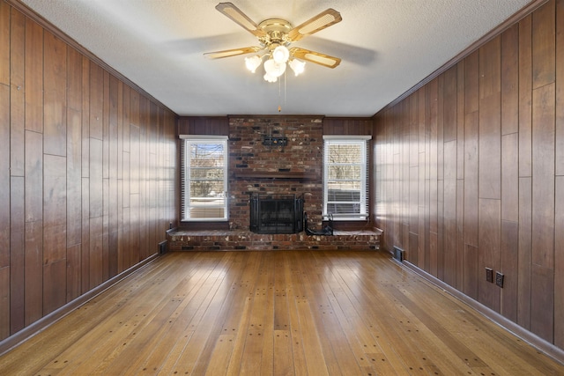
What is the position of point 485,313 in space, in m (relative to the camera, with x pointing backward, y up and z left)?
(-2.29, -1.15, -1.86)

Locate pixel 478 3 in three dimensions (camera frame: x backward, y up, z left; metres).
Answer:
(-1.86, 1.37, -1.46)

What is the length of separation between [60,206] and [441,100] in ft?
13.5

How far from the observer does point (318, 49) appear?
8.25ft

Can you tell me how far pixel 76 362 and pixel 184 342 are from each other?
26.9 inches

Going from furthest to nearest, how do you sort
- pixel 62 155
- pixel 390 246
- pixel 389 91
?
pixel 390 246 → pixel 389 91 → pixel 62 155

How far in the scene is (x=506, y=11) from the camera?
194 centimetres

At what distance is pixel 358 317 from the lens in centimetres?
226

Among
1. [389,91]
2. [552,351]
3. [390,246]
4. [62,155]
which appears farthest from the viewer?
[390,246]

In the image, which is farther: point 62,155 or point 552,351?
point 62,155

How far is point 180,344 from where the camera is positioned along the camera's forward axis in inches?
73.7

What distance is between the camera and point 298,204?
4.87m

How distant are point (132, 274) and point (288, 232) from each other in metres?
2.56

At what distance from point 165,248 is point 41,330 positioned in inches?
91.0

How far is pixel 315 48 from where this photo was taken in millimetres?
2498

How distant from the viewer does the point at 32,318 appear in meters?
2.00

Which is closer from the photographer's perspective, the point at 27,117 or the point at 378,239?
the point at 27,117

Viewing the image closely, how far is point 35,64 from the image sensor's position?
2.03 metres

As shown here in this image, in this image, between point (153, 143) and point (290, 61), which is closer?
point (290, 61)

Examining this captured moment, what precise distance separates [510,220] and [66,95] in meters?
4.08

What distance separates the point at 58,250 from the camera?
2.24 meters

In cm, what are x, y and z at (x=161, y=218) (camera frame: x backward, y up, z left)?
(-429, -53, 206)

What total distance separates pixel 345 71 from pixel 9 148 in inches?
125
